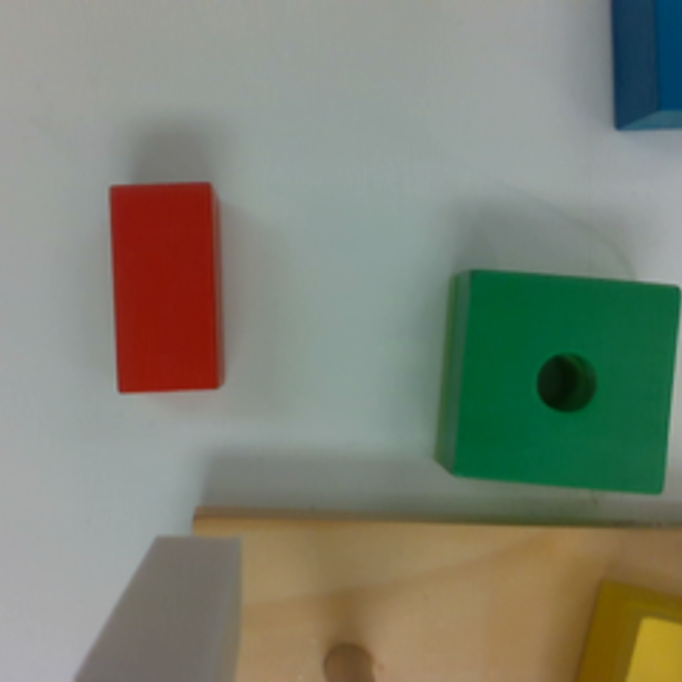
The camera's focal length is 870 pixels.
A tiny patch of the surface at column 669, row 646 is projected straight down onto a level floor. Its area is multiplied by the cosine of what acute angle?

10°

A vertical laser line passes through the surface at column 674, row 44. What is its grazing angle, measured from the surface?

88°

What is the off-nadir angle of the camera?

5°

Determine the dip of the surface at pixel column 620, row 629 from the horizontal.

87°

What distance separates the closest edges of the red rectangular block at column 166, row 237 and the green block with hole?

2.6 inches

